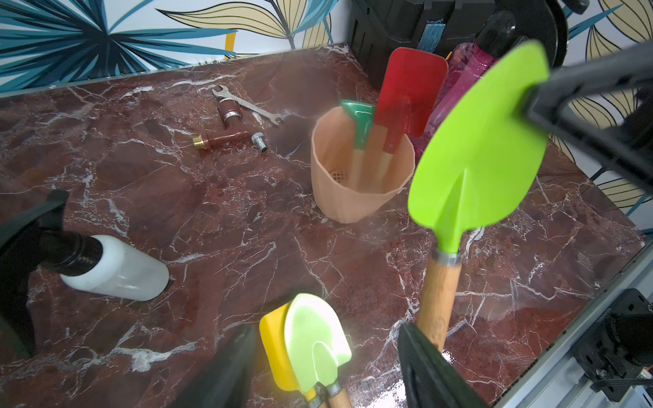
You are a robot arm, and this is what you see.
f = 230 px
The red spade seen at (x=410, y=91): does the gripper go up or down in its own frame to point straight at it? Up.
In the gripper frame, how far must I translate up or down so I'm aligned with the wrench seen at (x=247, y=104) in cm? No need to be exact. Up 5 centimetres.
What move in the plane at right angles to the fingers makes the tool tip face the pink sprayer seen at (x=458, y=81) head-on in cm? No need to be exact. Right 21 centimetres, up 9 centimetres.
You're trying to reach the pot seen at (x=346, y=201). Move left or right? Right.
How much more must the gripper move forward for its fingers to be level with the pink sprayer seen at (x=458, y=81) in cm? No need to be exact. 33 centimetres.
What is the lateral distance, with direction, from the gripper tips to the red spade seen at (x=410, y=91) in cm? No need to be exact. Right 10 centimetres.
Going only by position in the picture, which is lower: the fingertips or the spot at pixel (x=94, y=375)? The spot at pixel (x=94, y=375).
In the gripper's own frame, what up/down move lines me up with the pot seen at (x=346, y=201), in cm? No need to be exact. Down 4 centimetres.
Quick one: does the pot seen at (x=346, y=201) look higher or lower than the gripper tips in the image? Higher.
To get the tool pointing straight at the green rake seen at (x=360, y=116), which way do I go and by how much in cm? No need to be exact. Right 5 centimetres, up 5 centimetres.
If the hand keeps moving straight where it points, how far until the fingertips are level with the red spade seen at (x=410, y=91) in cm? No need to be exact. 24 centimetres.
